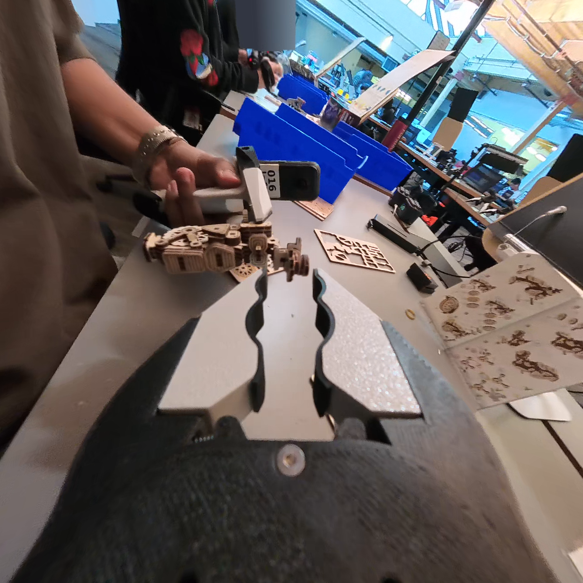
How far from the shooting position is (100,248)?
24.1 centimetres

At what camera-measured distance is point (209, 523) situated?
42mm

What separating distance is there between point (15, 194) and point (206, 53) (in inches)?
35.06

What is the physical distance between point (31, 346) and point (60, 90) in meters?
0.215

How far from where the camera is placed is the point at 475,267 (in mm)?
2082

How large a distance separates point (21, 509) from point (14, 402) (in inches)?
2.17

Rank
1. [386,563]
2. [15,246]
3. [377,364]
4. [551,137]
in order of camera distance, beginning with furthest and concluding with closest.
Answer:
[551,137] → [15,246] → [377,364] → [386,563]

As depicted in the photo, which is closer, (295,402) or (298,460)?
(298,460)

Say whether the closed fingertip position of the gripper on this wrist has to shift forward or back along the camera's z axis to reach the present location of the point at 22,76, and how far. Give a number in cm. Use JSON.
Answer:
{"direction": "forward", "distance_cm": 2.8}

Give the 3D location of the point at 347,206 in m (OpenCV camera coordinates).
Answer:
(0.146, -0.222, 0.642)

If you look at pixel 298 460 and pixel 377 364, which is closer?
pixel 298 460

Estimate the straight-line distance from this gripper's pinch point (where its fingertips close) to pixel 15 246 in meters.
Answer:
0.191

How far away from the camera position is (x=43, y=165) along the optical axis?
20.7 cm

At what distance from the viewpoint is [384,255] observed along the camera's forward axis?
530 millimetres

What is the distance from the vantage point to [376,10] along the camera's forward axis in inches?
174.65

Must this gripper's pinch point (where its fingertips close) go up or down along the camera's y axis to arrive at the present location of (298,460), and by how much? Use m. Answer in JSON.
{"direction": "down", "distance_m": 0.050}

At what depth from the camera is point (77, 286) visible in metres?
0.206

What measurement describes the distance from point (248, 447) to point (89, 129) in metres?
0.389

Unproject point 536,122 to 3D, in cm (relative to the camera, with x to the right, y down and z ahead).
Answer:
(489.1, -336.5, 487.9)

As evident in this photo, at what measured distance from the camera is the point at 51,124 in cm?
20.5

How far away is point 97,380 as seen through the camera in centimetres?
16.8

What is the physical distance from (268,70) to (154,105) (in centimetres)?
49.5

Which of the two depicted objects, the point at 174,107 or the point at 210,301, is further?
the point at 174,107

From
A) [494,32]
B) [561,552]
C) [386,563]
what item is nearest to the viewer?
[386,563]

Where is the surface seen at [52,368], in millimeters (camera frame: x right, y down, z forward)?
(-160, 51, 163)

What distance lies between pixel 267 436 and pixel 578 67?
799.7 centimetres

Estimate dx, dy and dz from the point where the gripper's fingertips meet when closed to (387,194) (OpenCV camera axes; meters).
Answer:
(0.366, -0.354, 0.779)
